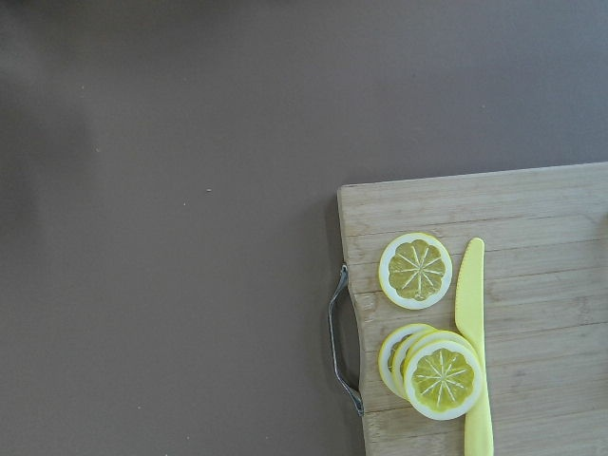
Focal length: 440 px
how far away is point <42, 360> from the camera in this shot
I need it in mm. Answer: Around 338 millimeters
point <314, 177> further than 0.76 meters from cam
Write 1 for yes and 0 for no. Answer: 0
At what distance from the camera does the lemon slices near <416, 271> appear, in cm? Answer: Around 34.8 centimeters
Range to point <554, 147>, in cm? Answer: Around 38.7 centimeters
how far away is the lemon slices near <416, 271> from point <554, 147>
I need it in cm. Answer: Around 17.2 centimeters
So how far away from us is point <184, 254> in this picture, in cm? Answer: Around 35.4 centimeters
